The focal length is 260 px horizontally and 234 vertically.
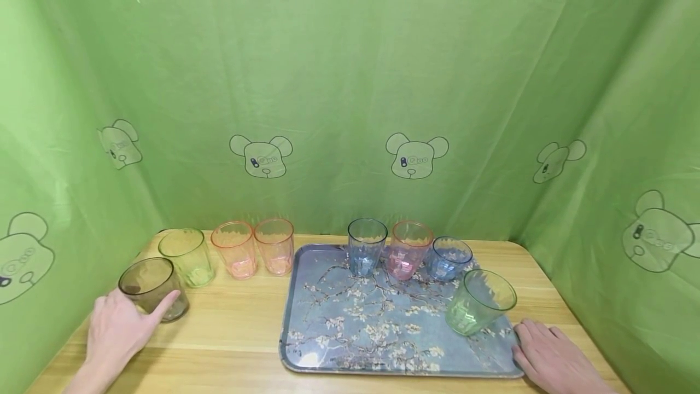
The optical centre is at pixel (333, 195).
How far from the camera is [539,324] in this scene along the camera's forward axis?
49.1 centimetres

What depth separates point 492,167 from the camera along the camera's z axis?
0.56 m

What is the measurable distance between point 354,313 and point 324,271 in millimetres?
127

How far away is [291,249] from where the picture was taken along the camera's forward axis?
1.931 feet

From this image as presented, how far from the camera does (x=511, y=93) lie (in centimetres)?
45.6

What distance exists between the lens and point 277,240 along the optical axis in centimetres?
60.0

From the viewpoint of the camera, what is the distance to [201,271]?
1.834 ft

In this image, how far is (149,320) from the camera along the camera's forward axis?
1.416 feet

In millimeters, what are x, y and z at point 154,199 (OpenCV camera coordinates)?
(-437, 11, 644)

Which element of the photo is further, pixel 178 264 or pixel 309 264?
pixel 309 264

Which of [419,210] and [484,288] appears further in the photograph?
[419,210]

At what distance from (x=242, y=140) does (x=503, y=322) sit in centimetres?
66.4

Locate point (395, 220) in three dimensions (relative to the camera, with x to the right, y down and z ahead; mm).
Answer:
(160, 73, 684)

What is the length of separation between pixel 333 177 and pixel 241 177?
202 mm

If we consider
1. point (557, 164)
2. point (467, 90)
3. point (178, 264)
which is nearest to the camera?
point (467, 90)

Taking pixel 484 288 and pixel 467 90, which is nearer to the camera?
pixel 467 90

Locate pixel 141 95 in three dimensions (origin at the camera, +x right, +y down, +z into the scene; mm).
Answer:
(-340, -197, 468)

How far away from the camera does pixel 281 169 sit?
56.9cm

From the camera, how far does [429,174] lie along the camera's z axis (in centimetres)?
56.9

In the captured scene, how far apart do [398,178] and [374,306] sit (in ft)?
1.01

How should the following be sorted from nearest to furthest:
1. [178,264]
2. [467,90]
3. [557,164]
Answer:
[467,90]
[178,264]
[557,164]

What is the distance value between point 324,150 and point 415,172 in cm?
20.1

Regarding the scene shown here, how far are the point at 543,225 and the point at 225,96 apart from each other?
0.80m
